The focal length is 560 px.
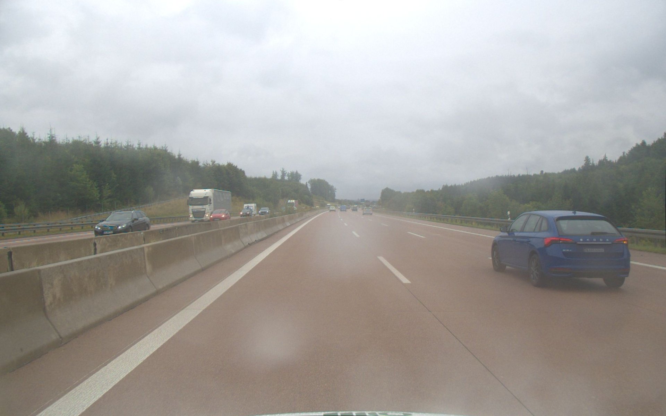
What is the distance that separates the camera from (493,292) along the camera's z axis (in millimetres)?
10088

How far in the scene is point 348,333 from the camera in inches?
266

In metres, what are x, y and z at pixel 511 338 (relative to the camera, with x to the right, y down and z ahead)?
(2.04, 1.51, 6.61)

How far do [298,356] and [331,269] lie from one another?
309 inches

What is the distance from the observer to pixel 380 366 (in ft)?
17.8

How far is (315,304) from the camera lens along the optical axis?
874 cm

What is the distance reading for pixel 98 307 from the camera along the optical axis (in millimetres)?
7270

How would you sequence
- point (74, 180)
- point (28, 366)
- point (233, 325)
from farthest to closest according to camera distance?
point (74, 180)
point (233, 325)
point (28, 366)

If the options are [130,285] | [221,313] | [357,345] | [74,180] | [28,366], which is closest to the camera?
[28,366]

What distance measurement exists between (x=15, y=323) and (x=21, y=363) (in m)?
0.44

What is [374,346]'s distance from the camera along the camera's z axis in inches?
242

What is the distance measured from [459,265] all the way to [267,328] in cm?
876

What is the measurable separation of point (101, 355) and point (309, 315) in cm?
298

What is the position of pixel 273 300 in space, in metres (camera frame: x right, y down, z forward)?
(-1.07, 1.48, 9.13)

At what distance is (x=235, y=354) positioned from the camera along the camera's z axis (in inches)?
228

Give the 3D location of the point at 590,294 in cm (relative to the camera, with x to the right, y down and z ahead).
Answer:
(446, 152, 991)

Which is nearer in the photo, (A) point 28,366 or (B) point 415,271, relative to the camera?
(A) point 28,366

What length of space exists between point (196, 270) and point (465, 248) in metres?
11.5

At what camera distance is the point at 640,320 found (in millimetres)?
7660

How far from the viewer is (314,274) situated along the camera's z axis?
12492mm

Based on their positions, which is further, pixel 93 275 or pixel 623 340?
pixel 93 275

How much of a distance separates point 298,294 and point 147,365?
4.50 m

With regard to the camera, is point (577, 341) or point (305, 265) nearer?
point (577, 341)
